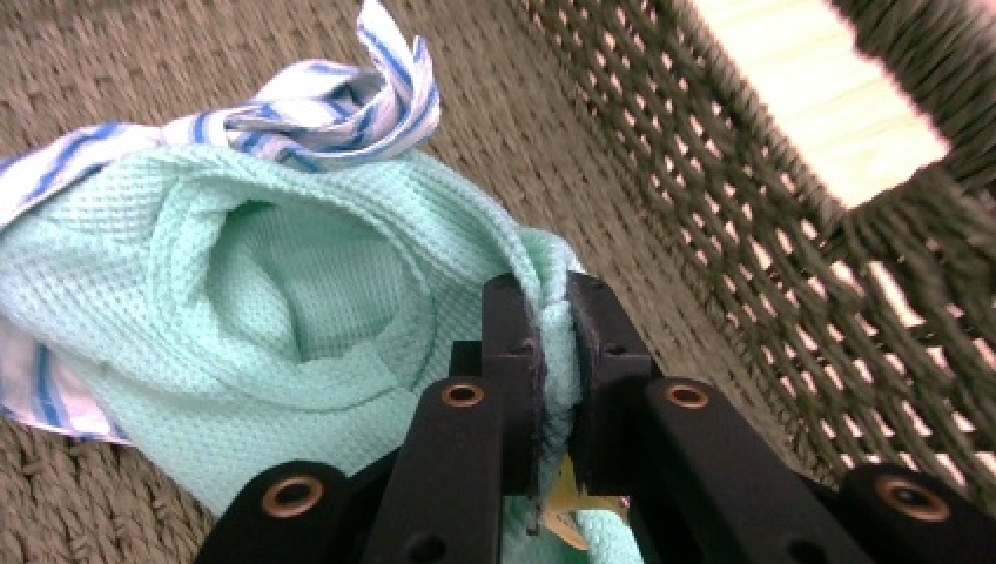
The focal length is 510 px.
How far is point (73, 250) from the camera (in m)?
0.102
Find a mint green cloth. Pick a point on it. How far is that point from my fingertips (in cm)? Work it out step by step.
Where the fingertips would meet: at (541, 316), depth ≈ 11.4 cm
Mint green cloth: at (167, 299), depth ≈ 10.3 cm
Forward = object depth − fingertip depth = 10.3 − 11.4 = -1.1 cm
Right of the fingertips ≈ -7.7 cm
Down from the fingertips ≈ -0.4 cm
Straight-line distance = √(forward² + right² + down²) = √((-1.1)² + (-7.7)² + (-0.4)²) = 7.8 cm
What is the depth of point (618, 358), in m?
0.078
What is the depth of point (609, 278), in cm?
18.8
